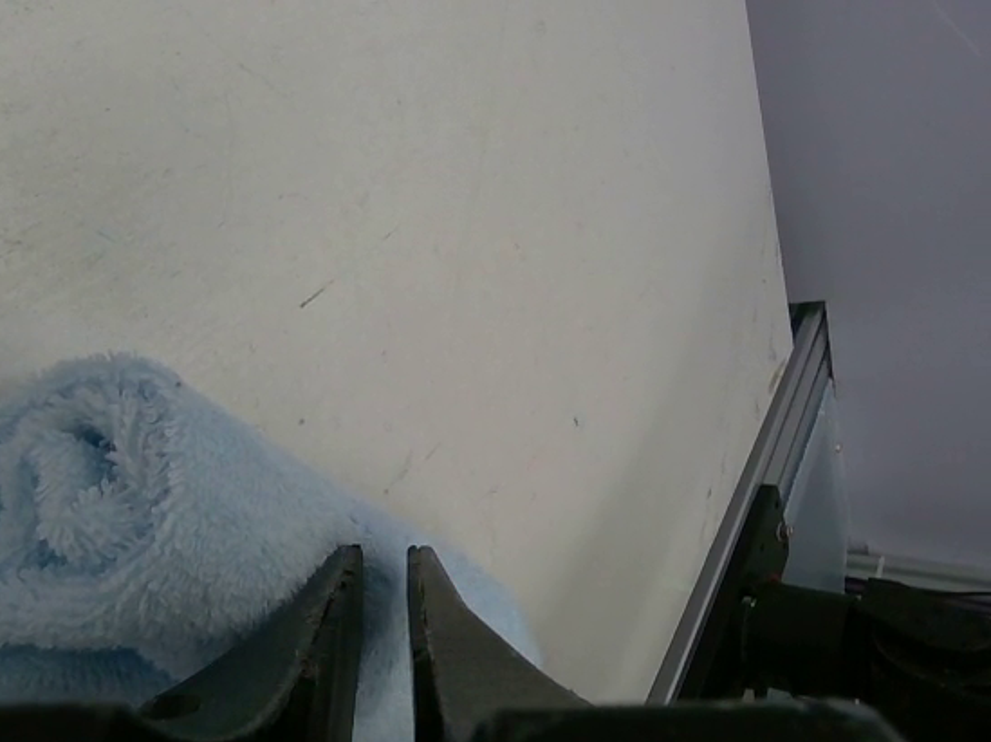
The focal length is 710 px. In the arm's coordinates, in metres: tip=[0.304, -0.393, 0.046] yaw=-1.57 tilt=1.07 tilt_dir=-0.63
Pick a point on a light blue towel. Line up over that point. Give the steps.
Light blue towel: pixel (107, 531)
Where the gripper would land: (383, 554)
Gap right in the image ≈ -0.058 m
Gap up in the image ≈ 0.012 m
Image right, in the arm's axes = (cos(yaw), sin(yaw)) = (cos(-1.57), sin(-1.57)) = (0.001, -1.000)
Image up, in the arm's axes = (-sin(yaw), cos(yaw)) = (1.000, 0.001)
Move = gap right × image right + gap up × image up = -0.058 × (0.001, -1.000) + 0.012 × (1.000, 0.001) = (0.012, 0.058) m
Goal = tip + move = (0.304, -0.393) + (0.012, 0.058) = (0.316, -0.335) m
Distance to move = √(0.012² + 0.058²) = 0.059 m
Lined up to begin with (within 0.02 m)? 0.059 ≥ 0.02, so no
